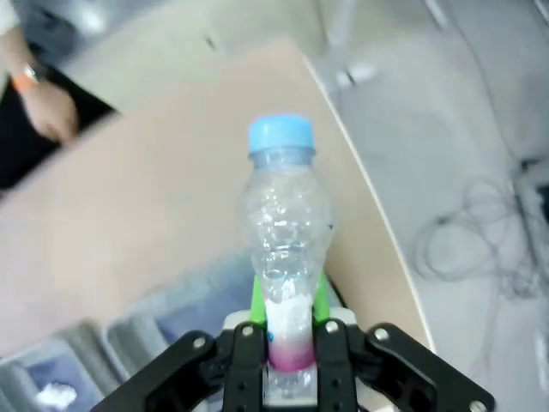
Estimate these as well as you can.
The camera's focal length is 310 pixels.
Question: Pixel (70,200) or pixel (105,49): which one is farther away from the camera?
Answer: pixel (105,49)

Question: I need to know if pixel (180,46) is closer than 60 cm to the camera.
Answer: Nope.

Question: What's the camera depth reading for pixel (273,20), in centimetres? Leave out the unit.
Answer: 134

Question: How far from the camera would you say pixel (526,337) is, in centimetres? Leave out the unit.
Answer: 124

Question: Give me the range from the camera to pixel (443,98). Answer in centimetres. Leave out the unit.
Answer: 124

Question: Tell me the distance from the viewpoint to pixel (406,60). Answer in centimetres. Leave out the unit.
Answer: 125

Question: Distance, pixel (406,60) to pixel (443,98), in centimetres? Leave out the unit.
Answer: 25

